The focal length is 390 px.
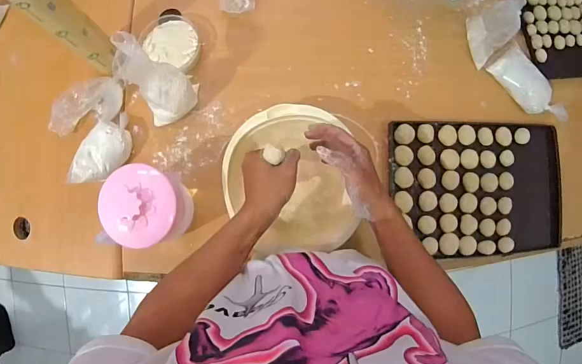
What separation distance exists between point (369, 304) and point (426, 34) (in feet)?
1.776

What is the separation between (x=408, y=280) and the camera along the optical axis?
0.448 metres

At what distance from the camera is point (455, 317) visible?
41.1 centimetres

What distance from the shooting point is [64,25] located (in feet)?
1.618

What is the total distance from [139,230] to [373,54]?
1.647ft

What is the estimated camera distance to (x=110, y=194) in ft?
1.671

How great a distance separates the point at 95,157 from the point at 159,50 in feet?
0.755

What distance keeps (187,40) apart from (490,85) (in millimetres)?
580

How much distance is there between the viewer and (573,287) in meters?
1.317

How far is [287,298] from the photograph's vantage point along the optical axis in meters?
0.345

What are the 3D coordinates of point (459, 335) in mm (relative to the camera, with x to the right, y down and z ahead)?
(194, 178, 393)

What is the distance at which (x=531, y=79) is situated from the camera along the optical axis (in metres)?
0.646

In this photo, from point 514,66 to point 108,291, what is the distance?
4.971ft

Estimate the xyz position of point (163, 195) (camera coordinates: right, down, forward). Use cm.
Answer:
(-17.4, 2.0, 51.5)

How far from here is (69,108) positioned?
64.9cm

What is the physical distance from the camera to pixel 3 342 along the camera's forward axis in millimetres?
1232

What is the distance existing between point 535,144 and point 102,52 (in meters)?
0.824

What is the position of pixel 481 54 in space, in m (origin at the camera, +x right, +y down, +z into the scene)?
(0.374, -0.232, 0.660)
